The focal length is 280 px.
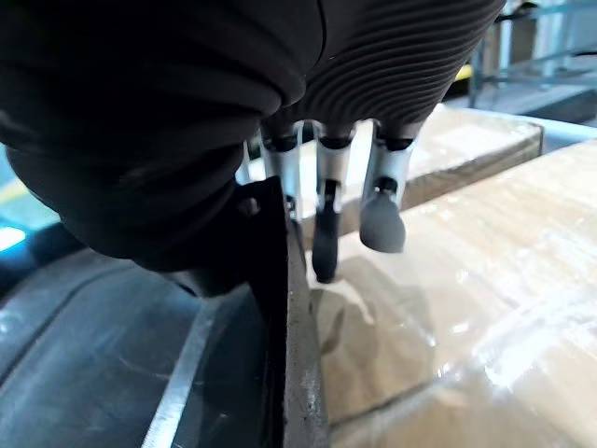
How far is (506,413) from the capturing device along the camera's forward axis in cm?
10.2

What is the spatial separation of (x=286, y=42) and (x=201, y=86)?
16 mm

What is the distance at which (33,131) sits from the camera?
0.043 metres

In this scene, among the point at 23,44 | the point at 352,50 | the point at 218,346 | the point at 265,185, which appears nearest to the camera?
the point at 23,44

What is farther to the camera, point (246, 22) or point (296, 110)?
point (296, 110)

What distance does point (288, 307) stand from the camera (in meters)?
0.067

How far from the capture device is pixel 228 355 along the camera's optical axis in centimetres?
12.1

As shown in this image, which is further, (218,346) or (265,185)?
(218,346)

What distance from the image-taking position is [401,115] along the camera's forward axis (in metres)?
0.078

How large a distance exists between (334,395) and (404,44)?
12.4 cm

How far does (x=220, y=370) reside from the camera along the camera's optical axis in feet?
0.390

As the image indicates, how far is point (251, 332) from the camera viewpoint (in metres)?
0.125

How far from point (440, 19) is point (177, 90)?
5.0 cm

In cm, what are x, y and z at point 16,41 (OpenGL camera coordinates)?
(-3.5, 2.5, -3.4)

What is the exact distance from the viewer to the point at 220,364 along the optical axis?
120 millimetres

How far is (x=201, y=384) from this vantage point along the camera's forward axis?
11.9 cm

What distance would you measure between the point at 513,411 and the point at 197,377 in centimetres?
12.4

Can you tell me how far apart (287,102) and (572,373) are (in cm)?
14.2

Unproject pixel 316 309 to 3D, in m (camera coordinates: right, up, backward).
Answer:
(0.012, -0.040, -0.151)

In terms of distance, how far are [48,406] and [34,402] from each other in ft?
0.041

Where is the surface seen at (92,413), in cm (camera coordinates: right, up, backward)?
(-9.9, -8.8, -13.6)

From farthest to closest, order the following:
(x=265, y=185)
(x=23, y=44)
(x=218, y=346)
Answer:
(x=218, y=346) > (x=265, y=185) > (x=23, y=44)

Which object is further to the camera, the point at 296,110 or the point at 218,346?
the point at 218,346
